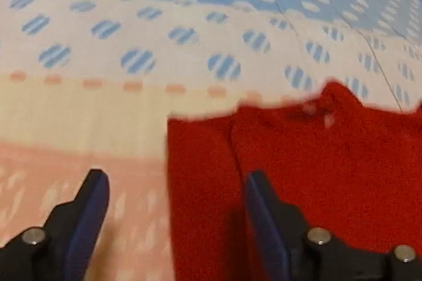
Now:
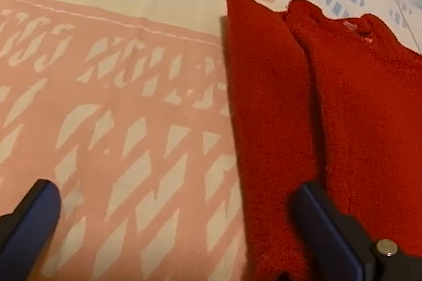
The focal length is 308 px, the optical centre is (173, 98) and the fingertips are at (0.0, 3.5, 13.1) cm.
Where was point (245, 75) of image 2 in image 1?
[184, 209]
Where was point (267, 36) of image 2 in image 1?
[208, 158]
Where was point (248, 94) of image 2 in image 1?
[187, 229]
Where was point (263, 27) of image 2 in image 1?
[203, 149]
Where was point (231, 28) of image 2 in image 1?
[171, 155]
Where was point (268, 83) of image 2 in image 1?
[207, 213]
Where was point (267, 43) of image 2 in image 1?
[208, 167]
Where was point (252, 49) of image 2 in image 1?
[191, 177]
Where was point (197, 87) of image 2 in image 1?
[140, 226]
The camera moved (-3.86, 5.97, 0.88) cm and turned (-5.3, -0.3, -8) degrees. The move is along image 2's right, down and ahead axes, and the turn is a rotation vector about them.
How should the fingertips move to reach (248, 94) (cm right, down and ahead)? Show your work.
Match in image 1: (187, 229)
Lens distortion: too large to triangulate
Depth by eye ≈ 14.6 cm
Right of the camera = (x - centre x) * depth / focal length = (248 - 173) * 14.6 / 308 = 3.6 cm
Down from the camera = (y - centre y) * depth / focal length = (94 - 98) * 14.6 / 308 = -0.2 cm
Offset = (right, down, depth) - fingertips = (3.6, -0.2, 14.6) - (0.0, 3.5, 13.1) = (3.6, -3.7, 1.5) cm
Between the fingers? no
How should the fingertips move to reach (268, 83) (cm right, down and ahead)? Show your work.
Match in image 1: (207, 213)
Lens distortion: too large to triangulate
Depth by eye ≈ 14.7 cm
Right of the camera ≈ 4.7 cm
Down from the camera ≈ -0.7 cm
Offset = (right, down, depth) - fingertips = (4.7, -0.7, 14.7) - (0.0, 3.5, 13.1) = (4.7, -4.2, 1.6) cm
Between the fingers? no
